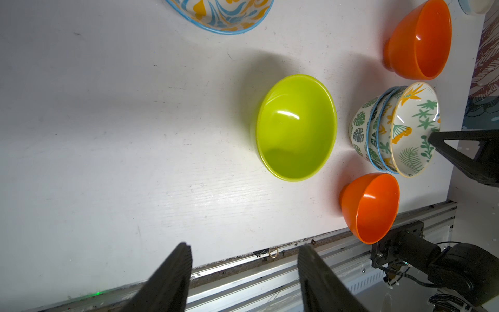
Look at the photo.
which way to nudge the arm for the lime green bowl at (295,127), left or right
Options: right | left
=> right
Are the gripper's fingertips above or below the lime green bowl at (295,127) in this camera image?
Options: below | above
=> below
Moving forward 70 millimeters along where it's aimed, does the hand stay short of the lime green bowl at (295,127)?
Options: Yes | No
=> Yes
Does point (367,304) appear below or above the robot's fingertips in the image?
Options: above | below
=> below
